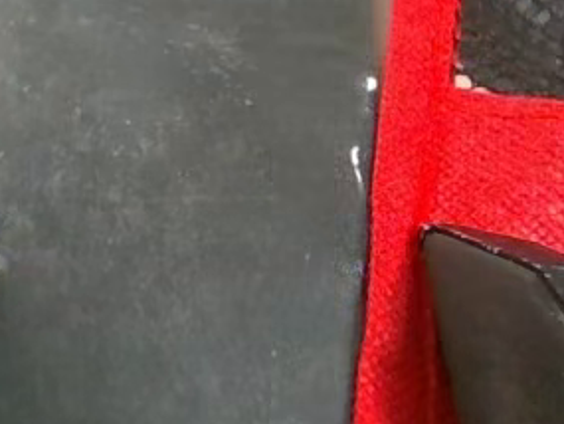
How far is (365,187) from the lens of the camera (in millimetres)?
123

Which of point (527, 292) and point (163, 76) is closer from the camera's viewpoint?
point (527, 292)

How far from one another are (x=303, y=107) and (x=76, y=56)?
0.130ft

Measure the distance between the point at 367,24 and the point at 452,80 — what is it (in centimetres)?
1.9

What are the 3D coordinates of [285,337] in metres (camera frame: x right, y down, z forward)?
(0.000, 0.017, 0.108)

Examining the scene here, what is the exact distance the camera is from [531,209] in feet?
0.392

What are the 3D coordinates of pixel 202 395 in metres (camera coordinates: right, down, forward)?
(-0.011, 0.024, 0.103)

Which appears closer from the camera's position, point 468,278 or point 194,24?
point 468,278

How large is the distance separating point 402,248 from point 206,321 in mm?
30

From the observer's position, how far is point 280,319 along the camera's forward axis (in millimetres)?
109

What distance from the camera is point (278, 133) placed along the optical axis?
0.414 ft

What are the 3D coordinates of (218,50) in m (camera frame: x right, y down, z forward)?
(-0.011, -0.028, 0.135)

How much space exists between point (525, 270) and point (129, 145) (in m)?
0.060

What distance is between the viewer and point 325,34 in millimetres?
139

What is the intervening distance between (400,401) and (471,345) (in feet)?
0.038

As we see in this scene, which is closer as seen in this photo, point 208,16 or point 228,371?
point 228,371

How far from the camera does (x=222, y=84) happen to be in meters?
0.131

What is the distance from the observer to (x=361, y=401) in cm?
10.4

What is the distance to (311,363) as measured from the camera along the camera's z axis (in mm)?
107

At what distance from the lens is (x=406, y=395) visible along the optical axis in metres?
0.105
